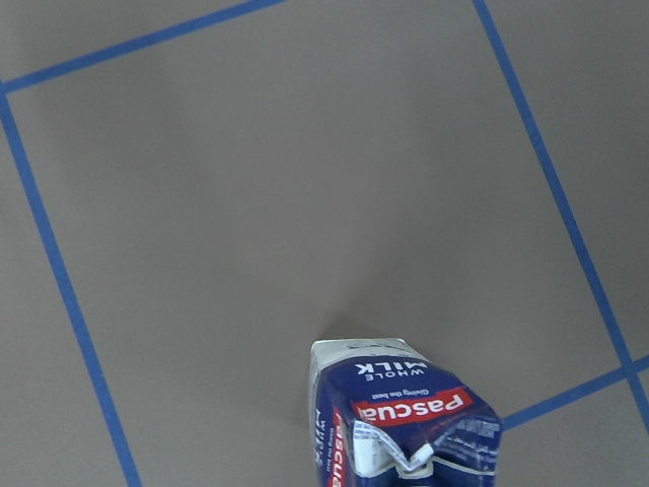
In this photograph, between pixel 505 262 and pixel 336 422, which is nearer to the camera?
pixel 336 422

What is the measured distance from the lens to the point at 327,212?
15.25 inches

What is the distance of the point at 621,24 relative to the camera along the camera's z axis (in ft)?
1.36

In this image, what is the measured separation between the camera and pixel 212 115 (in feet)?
1.27

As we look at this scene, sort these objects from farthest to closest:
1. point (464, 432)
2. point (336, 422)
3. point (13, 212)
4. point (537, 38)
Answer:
point (537, 38) > point (13, 212) > point (336, 422) > point (464, 432)

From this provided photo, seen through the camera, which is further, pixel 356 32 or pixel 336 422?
pixel 356 32

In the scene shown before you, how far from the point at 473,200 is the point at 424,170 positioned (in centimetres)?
4.8

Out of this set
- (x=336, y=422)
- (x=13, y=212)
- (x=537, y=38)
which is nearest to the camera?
(x=336, y=422)

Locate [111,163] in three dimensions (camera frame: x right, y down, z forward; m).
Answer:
(-0.172, -0.066, 0.380)

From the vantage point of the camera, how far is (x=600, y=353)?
394mm

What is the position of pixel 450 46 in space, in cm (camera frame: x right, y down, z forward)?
(10.7, -17.1, 40.3)

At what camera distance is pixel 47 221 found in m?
0.37

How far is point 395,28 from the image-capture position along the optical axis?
401 millimetres

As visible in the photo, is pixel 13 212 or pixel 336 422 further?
pixel 13 212

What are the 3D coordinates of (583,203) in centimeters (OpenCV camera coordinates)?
(22.0, -3.6, 40.1)

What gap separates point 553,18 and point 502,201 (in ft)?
0.55

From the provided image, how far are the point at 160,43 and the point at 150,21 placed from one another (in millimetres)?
20

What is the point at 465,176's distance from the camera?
396mm

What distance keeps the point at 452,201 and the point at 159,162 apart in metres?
0.24

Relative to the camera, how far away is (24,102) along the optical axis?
379 millimetres

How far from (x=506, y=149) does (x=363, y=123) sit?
0.405ft

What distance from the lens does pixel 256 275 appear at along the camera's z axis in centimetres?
38.1

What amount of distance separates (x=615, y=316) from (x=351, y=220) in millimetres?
237
